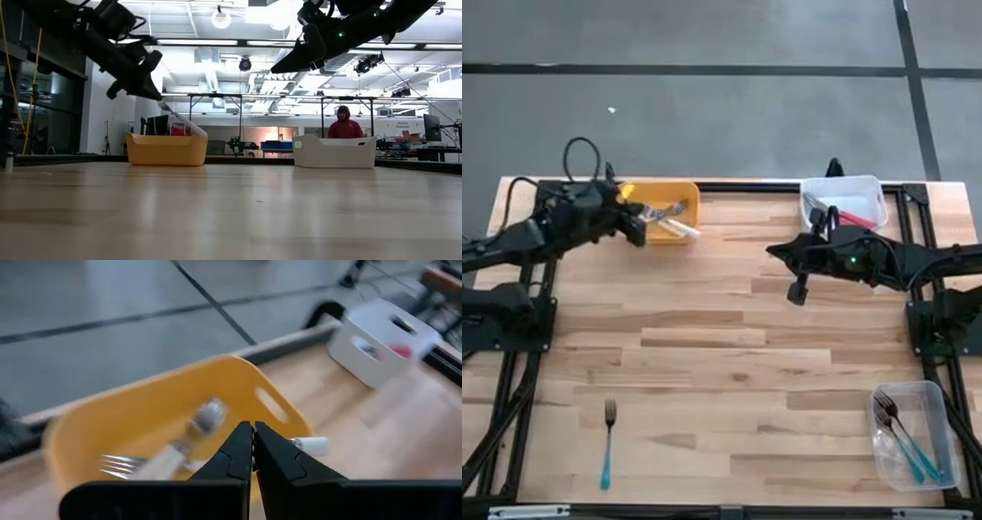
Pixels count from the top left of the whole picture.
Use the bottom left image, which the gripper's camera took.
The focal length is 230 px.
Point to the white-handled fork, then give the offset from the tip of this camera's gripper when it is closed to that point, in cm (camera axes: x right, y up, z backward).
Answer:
(189, 436), offset (-6.0, -3.3, -16.1)

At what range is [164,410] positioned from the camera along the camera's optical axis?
10.37 inches

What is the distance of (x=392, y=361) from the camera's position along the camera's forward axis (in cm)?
38.8

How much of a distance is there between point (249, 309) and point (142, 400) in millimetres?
2130

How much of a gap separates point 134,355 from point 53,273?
108.5cm

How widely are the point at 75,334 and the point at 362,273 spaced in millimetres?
3768

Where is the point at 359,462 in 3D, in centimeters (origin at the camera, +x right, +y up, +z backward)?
(17.3, -9.5, -31.5)

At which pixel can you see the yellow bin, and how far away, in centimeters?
(147, 416), 25.2 centimeters

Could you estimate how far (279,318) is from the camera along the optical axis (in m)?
2.20

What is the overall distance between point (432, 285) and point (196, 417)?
160.0 centimetres

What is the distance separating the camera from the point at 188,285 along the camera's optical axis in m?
2.20

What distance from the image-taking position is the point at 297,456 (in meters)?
0.07

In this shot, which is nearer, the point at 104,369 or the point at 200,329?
the point at 104,369

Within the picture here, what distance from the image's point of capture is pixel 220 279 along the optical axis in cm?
244.7

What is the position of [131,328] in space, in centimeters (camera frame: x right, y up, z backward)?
(-70.9, 45.2, -163.5)

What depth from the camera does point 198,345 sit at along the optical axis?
168.6 centimetres

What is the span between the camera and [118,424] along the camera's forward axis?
230 mm

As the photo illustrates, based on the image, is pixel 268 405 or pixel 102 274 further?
pixel 102 274

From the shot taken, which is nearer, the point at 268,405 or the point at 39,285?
the point at 268,405
